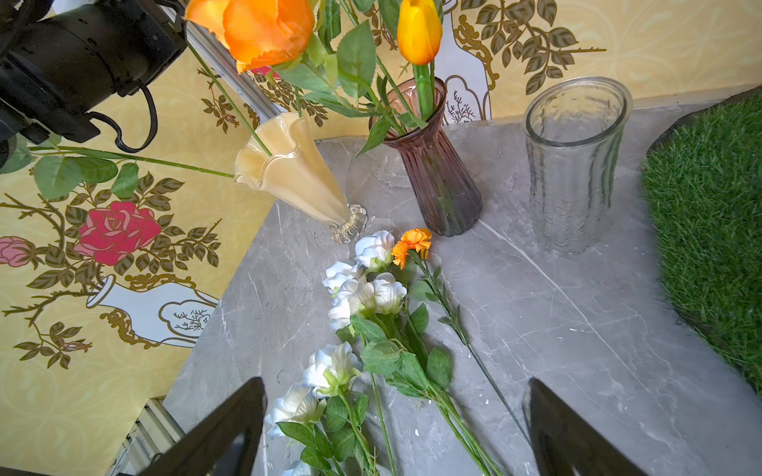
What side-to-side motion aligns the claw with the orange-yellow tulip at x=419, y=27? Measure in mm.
Measured sideways from the fingers, the position of the orange-yellow tulip at x=419, y=27 is 19 mm to the right.
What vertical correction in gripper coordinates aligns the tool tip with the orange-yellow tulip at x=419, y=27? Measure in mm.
The up/down move of the end effector in its own frame that lines it up with the orange-yellow tulip at x=419, y=27 is 130 mm up.
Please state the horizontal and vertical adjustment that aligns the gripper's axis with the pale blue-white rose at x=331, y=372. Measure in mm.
Aligning the claw with the pale blue-white rose at x=331, y=372 in the gripper's own frame takes 87 mm to the left and 252 mm down.
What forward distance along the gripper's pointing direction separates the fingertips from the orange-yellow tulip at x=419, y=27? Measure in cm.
Ignoring sideways offset, the orange-yellow tulip at x=419, y=27 is ahead of the fingertips along the gripper's pointing direction by 17.4 cm.
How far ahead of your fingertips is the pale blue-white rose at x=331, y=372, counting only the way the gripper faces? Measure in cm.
Projected onto the approach axis, the distance from the fingertips to the pale blue-white rose at x=331, y=372 comes to 20.8 cm.
